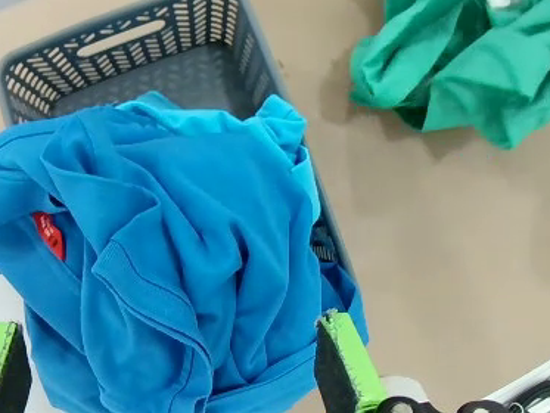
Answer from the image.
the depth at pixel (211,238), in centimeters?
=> 31.7
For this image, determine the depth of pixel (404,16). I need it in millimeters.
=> 449
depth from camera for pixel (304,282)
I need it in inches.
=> 13.8
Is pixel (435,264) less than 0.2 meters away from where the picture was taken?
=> no
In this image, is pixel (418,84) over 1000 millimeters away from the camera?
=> no
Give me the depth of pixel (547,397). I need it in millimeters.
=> 719
